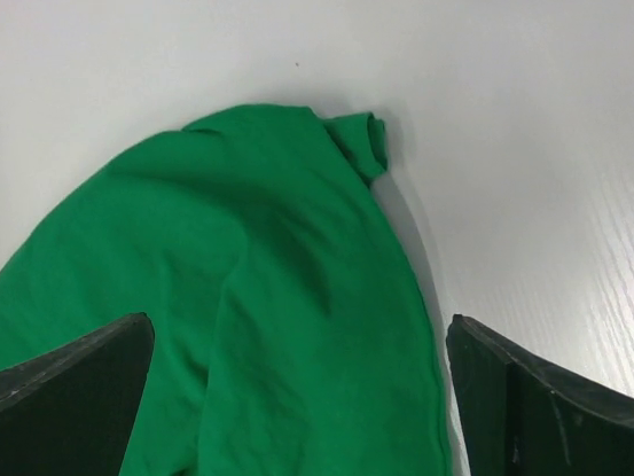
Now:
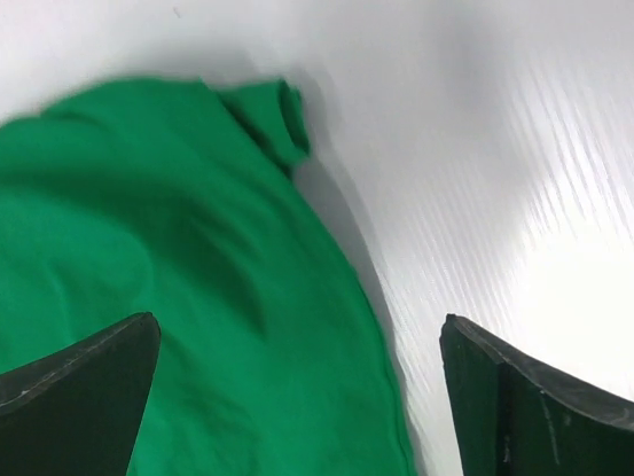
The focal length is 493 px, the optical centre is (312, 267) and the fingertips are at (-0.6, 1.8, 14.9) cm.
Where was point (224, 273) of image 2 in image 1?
[303, 262]
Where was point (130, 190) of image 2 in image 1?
[239, 189]
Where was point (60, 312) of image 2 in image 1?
[158, 291]
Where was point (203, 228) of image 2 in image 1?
[291, 225]
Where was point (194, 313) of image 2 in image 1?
[273, 293]
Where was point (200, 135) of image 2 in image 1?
[302, 150]
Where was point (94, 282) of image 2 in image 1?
[193, 266]
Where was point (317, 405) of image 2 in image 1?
[366, 397]
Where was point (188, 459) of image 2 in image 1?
[245, 435]
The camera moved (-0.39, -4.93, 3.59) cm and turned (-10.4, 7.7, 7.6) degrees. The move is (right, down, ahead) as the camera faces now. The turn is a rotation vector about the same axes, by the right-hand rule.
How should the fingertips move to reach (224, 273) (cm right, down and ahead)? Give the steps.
In image 1: (303, 262)
Lens distortion: small
With the camera's turn undone = (303, 262) rotated by (10.4, -7.7, -7.6) degrees = (229, 177)
Shift in y = 177 - 273 = -96 px
Pixels from centre = 177 - 267 = -90 px
Depth = (focal length × move down - pixels from centre × move ahead) / shift = (493 × (-4.93) - (-90) × 3.59) / (-96) = (-2430.49 - (-323.1)) / (-96) = -2107.39 / (-96) = 22.0 cm
Right of the camera = (x - centre x) × depth / focal length = (224 - 312) × 22.0 / 493 = -3.9 cm
Down from the camera = (y - centre y) × depth / focal length = (273 - 267) × 22.0 / 493 = 0.3 cm
Offset = (right, down, depth) - fingertips = (-3.9, 0.3, 22.0) - (-0.6, 1.8, 14.9) = (-3.3, -1.5, 7.1) cm
Would the fingertips close on that exact spot? no
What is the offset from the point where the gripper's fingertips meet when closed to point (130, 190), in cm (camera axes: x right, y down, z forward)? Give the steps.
In image 1: (239, 189)
Lens distortion: small
With the camera's turn undone = (239, 189) rotated by (10.4, -7.7, -7.6) degrees = (148, 106)
Shift in y = 106 - 190 = -84 px
Pixels from centre = 106 - 267 = -161 px
Depth = (focal length × move down - pixels from centre × move ahead) / shift = (493 × (-4.93) - (-161) × 3.59) / (-84) = (-2430.49 - (-577.99)) / (-84) = -1852.5 / (-84) = 22.1 cm
Right of the camera = (x - centre x) × depth / focal length = (130 - 312) × 22.1 / 493 = -8.2 cm
Down from the camera = (y - centre y) × depth / focal length = (190 - 267) × 22.1 / 493 = -3.5 cm
Offset = (right, down, depth) - fingertips = (-8.2, -3.5, 22.1) - (-0.6, 1.8, 14.9) = (-7.6, -5.3, 7.2) cm
Would the fingertips close on that exact spot? no
